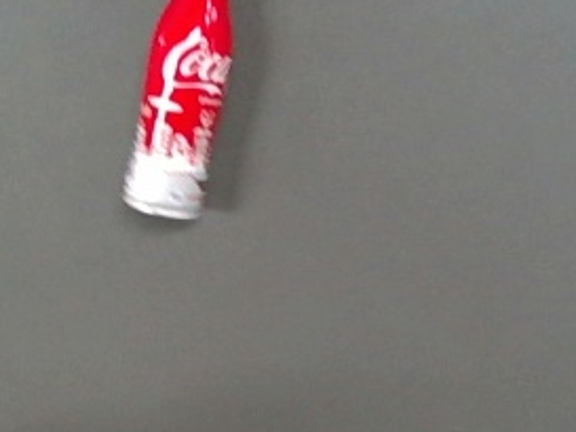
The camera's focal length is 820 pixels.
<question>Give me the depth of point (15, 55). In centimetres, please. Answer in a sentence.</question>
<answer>The range from the camera to point (15, 55) is 57.4 centimetres.</answer>
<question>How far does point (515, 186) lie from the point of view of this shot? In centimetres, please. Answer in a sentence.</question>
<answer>The distance from the camera to point (515, 186) is 55.9 centimetres.</answer>
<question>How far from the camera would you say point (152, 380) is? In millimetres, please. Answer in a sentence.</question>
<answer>In camera coordinates, point (152, 380) has a depth of 599 millimetres.</answer>
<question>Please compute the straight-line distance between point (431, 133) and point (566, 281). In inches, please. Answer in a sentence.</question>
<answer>A straight line from point (431, 133) to point (566, 281) would be 5.6 inches long.</answer>
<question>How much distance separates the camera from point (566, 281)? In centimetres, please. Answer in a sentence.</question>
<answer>From the viewpoint of this photo, point (566, 281) is 56.5 centimetres away.</answer>
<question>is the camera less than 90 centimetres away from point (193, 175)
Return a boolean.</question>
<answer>true</answer>
